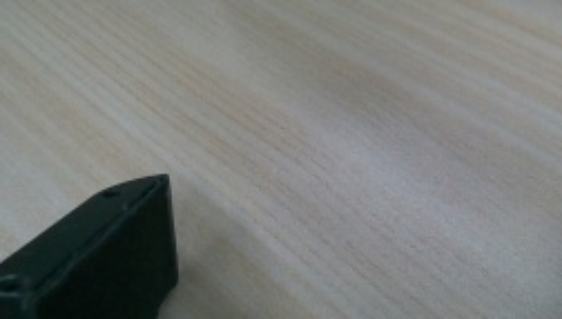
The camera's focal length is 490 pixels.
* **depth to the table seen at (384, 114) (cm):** 11.4
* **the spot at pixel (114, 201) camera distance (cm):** 7.3
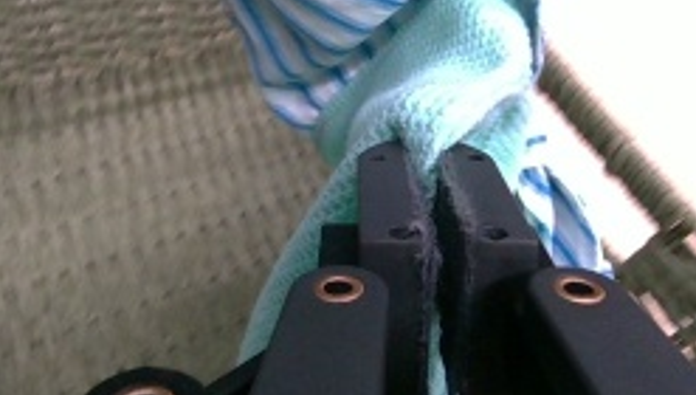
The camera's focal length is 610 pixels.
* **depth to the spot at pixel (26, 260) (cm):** 27.7
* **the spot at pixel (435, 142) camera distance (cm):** 11.0
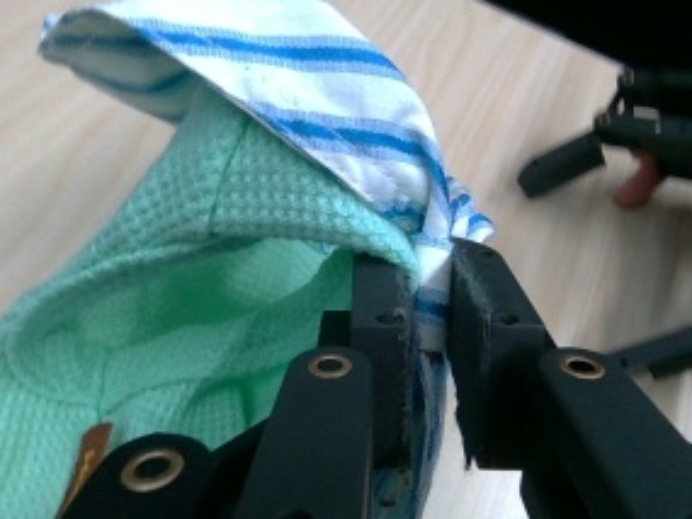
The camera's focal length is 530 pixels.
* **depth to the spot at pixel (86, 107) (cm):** 25.3
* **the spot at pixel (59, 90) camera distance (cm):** 25.6
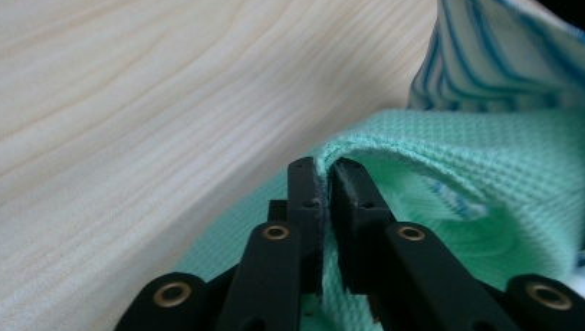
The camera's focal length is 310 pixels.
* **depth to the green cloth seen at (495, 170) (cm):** 9.6
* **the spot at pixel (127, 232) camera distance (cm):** 12.1
